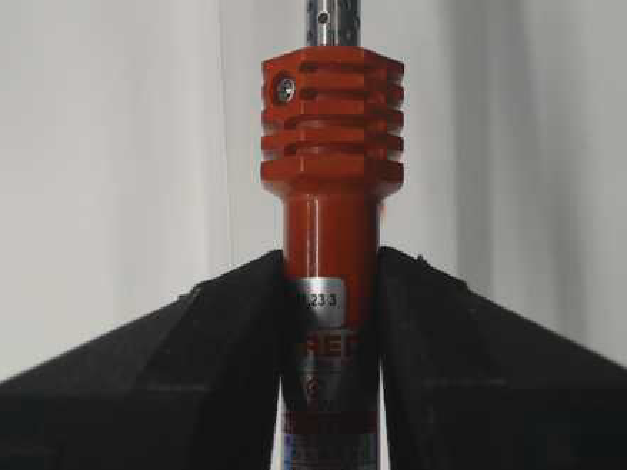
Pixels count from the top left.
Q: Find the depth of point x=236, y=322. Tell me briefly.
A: In camera coordinates, point x=236, y=322 has a depth of 0.109 m.
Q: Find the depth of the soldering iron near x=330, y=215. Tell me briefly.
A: In camera coordinates, the soldering iron near x=330, y=215 has a depth of 0.151 m.
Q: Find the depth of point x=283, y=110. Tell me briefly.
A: In camera coordinates, point x=283, y=110 has a depth of 0.153 m.
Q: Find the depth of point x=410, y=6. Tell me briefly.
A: In camera coordinates, point x=410, y=6 has a depth of 0.245 m.
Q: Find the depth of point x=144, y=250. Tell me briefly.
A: In camera coordinates, point x=144, y=250 has a depth of 0.253 m.
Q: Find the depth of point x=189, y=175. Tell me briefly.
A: In camera coordinates, point x=189, y=175 has a depth of 0.250 m.
